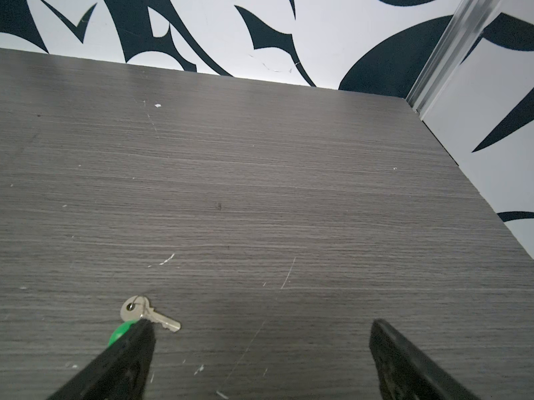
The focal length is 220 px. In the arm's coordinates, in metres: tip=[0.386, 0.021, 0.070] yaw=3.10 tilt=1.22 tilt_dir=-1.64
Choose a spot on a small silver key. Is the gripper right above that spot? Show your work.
Small silver key: pixel (136, 309)
Spot straight below the gripper: (258, 358)
Error right in the picture ~ -0.079 m
Error up in the picture ~ 0.023 m
Picture right, in the arm's axes = (cos(yaw), sin(yaw)) = (cos(3.10), sin(3.10)) = (-0.999, 0.042)
Picture up, in the arm's axes = (-sin(yaw), cos(yaw)) = (-0.042, -0.999)
Move = error right * picture right + error up * picture up = -0.079 * (-0.999, 0.042) + 0.023 * (-0.042, -0.999) = (0.078, -0.026) m
Goal = tip + move = (0.386, 0.021) + (0.078, -0.026) = (0.464, -0.005) m
Distance to move = sqrt(0.078**2 + (-0.026)**2) = 0.082 m
Lined up (within 0.02 m)? 0.082 >= 0.02, so no
